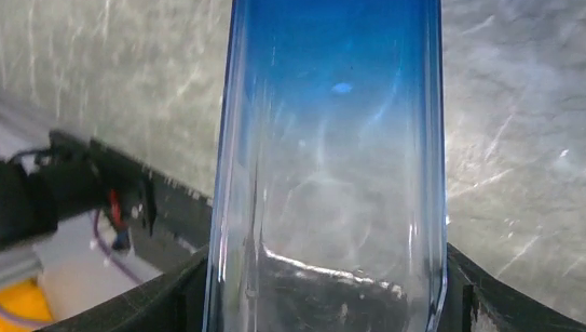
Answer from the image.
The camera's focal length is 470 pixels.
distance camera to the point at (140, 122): 48.3 centimeters
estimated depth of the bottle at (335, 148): 11.6 centimeters
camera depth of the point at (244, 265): 11.1 centimeters
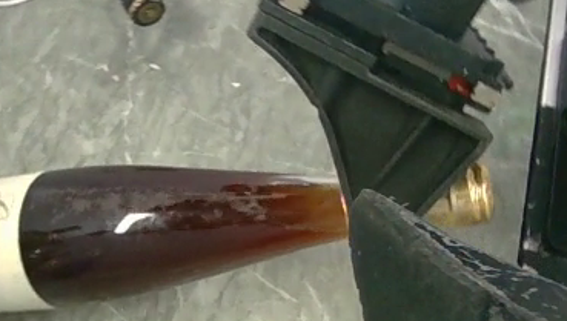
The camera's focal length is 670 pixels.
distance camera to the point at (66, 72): 50.4 centimeters
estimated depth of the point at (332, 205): 31.6 centimeters
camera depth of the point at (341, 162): 28.1 centimeters
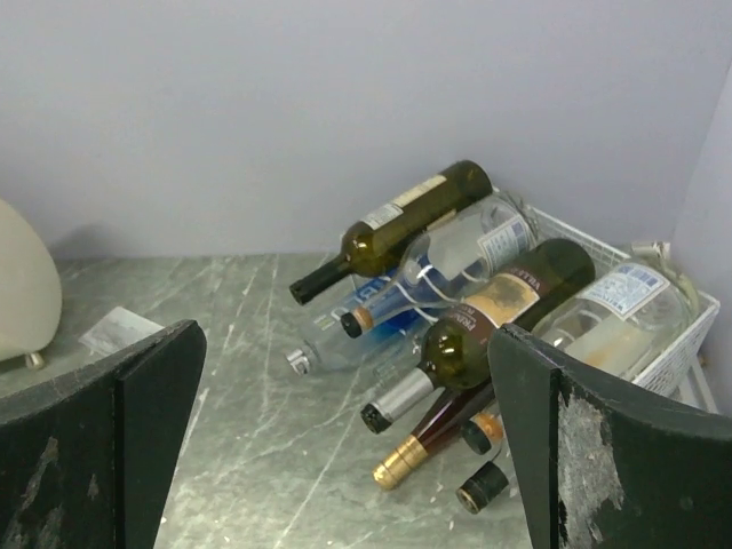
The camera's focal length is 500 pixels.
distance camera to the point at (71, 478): 8.3 centimeters
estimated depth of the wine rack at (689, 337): 46.6 centimeters
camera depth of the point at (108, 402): 9.5 centimeters
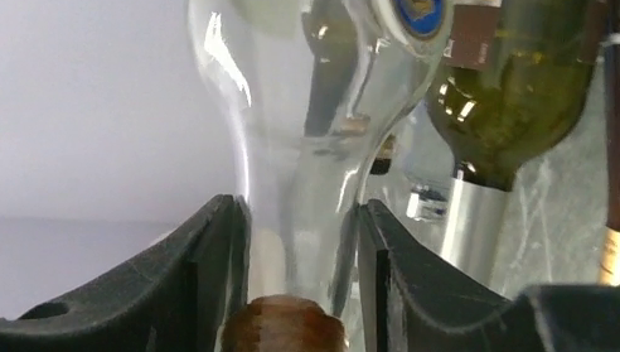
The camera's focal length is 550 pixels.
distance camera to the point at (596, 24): 21.5 centimeters
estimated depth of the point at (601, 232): 35.4 centimeters
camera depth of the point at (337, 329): 12.4 centimeters
